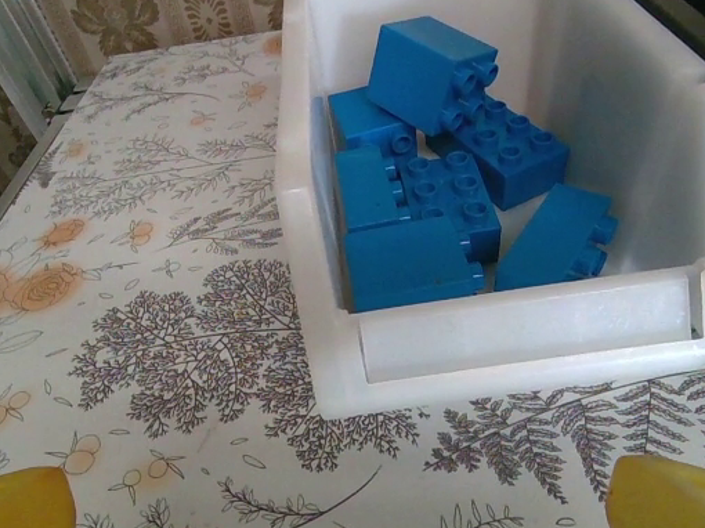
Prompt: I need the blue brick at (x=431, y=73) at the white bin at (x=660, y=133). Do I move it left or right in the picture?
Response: right

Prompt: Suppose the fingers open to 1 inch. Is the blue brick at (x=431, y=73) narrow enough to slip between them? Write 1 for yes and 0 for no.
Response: 0

